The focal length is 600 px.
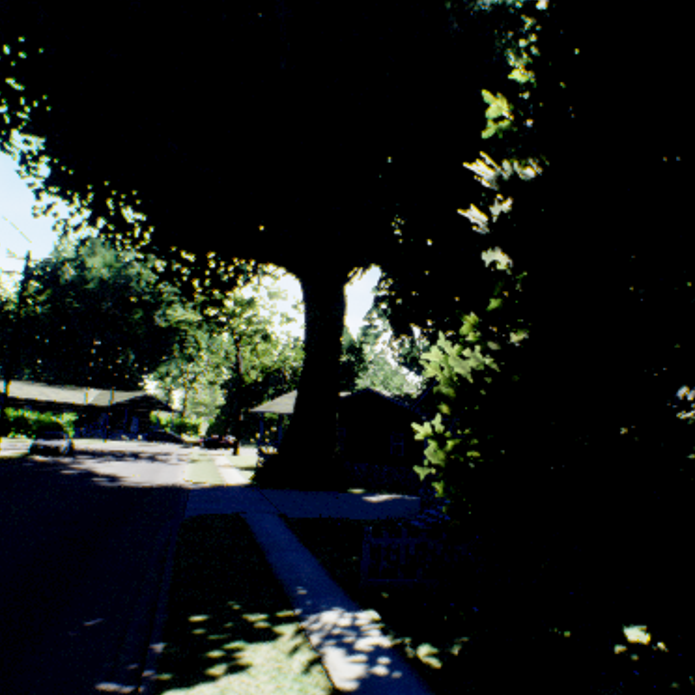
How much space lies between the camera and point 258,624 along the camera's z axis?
29.9 ft

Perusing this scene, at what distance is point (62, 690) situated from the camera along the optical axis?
695cm

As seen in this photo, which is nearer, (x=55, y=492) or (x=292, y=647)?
(x=292, y=647)

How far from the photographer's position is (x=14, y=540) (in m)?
14.8

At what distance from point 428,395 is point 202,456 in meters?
36.6

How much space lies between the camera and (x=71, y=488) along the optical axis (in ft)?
84.7

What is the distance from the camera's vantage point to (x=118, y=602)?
408 inches

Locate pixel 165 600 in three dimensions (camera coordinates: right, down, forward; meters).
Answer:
(-2.93, 4.22, 10.18)

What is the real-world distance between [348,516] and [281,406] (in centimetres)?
2806

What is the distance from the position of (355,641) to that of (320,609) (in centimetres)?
161

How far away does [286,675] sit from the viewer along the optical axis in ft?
23.7

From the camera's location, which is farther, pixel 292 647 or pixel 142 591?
pixel 142 591

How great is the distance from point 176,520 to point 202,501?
16.0 feet

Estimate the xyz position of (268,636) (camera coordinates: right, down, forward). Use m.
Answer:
(-1.09, 4.17, 8.62)

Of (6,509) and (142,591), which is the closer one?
(142,591)

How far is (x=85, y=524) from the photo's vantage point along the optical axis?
57.9 ft

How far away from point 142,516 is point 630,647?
15.1 metres

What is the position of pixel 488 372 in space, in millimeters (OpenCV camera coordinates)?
(2089, 397, 8488)

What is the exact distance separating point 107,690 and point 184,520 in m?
12.0

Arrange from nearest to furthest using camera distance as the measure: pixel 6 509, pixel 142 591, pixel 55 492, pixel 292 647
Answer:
pixel 292 647 < pixel 142 591 < pixel 6 509 < pixel 55 492

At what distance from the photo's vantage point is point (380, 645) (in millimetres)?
8405

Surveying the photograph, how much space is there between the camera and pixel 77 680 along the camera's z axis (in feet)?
23.7

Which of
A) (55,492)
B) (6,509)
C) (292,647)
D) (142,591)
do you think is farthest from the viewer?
(55,492)
